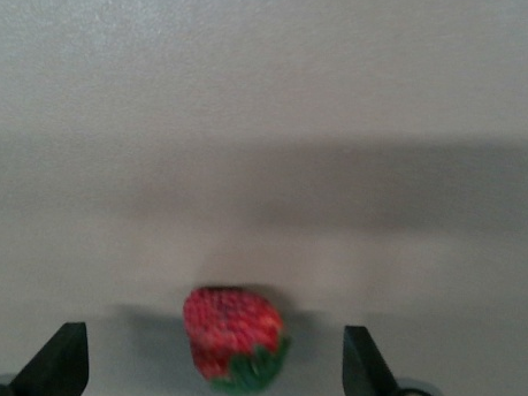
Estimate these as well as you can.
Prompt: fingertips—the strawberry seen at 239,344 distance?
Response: Roughly 2.2 centimetres.

